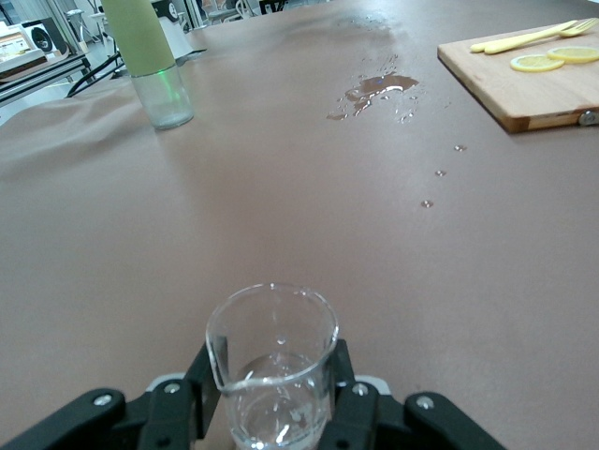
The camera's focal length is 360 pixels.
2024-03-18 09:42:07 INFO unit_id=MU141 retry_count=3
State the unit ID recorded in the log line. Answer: The unit ID is MU141.
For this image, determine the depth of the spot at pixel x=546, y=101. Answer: approximately 365 millimeters
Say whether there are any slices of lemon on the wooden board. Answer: Yes, there are.
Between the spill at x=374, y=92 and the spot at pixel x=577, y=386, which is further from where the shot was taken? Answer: the spill at x=374, y=92
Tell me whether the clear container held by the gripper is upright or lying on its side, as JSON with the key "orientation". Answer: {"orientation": "upright"}
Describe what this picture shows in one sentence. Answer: A gripper holds a clear container with some liquid in it over a brown surface, with spilled liquid, a green and clear container, and a cutting board with lemon slices and yellow utensils further back.
